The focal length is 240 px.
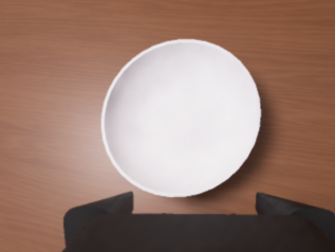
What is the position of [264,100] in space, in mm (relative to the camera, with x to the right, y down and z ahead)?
(100, -24, 242)

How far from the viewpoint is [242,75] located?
22.6 centimetres

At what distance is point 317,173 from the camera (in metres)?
0.212

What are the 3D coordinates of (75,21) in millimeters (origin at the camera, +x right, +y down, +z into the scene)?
(-120, -134, 335)

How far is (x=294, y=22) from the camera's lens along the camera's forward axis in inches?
10.09

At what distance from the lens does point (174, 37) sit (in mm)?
290

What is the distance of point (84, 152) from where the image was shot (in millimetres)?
281

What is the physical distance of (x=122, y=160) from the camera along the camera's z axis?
0.239 m

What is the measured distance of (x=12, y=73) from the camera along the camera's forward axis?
342 mm

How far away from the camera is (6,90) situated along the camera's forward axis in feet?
1.105
